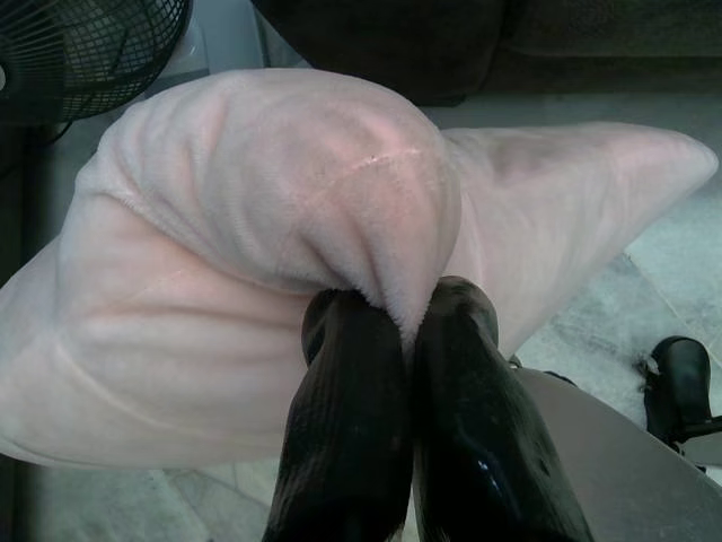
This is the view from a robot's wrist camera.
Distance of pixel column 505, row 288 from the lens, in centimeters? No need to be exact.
Approx. 17 centimetres.
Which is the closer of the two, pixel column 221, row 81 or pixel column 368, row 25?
Pixel column 221, row 81.
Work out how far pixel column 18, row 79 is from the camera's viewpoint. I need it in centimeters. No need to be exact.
Approx. 34 centimetres.
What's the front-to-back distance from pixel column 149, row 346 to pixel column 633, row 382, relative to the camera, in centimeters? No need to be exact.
Approx. 49 centimetres.
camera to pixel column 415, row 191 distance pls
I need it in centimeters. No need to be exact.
Approx. 7 centimetres.
